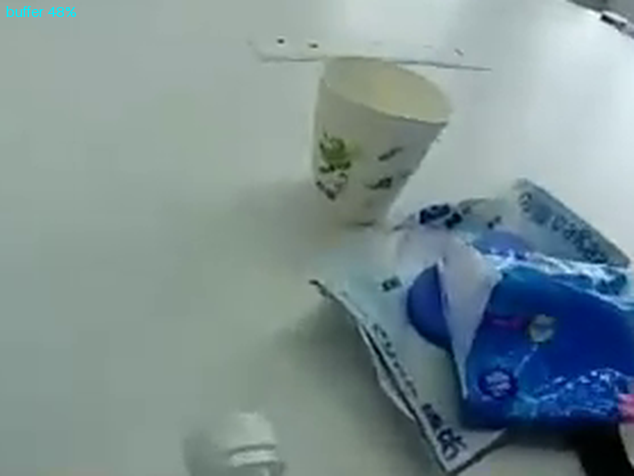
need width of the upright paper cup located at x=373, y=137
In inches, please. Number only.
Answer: 2.4
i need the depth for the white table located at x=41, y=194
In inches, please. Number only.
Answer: 9.9
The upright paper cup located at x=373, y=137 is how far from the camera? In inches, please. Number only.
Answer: 9.0
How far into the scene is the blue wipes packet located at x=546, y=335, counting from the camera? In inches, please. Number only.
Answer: 8.6
